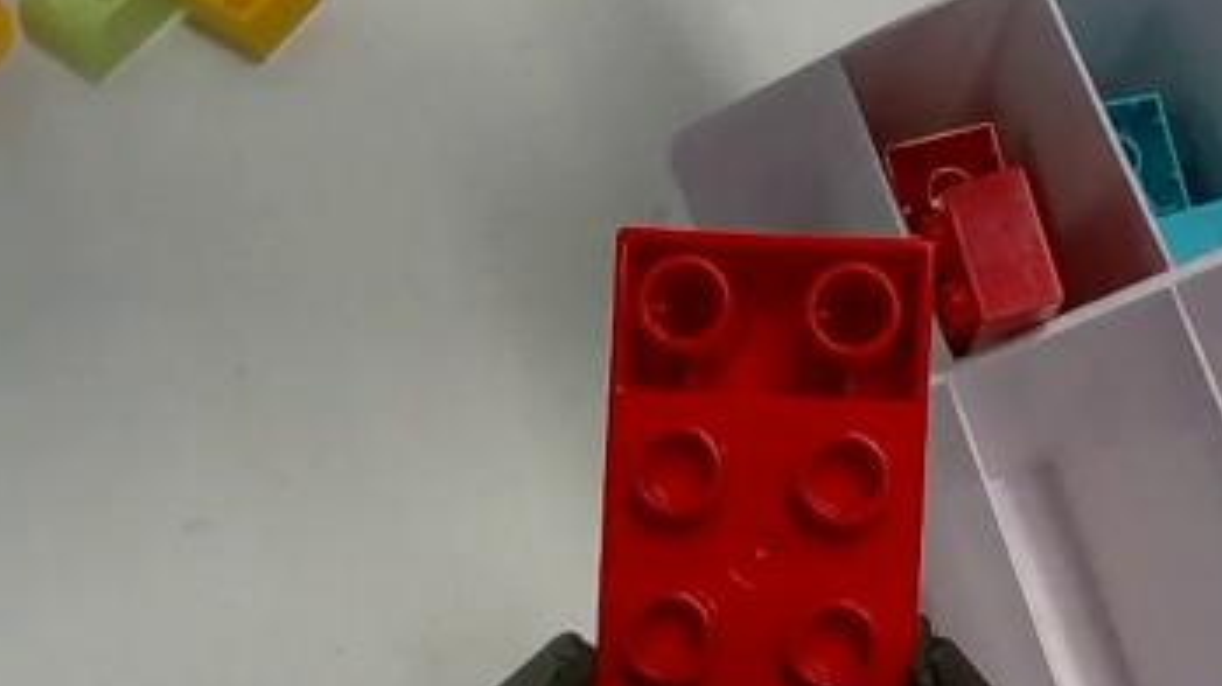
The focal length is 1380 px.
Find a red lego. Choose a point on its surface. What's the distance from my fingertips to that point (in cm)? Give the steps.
Where the fingertips would meet: pixel (755, 670), depth ≈ 14.9 cm
Red lego: pixel (768, 355), depth ≈ 13.4 cm
Ahead = object depth − fingertip depth = 13.4 − 14.9 = -1.5 cm
Right of the fingertips ≈ 0.2 cm
Down from the fingertips ≈ -3.2 cm
Straight-line distance = √(ahead² + right² + down²) = √((-1.5)² + 0.2² + (-3.2)²) = 3.5 cm
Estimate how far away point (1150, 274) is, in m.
0.322
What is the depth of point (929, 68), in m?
0.368
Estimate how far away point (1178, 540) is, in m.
0.341
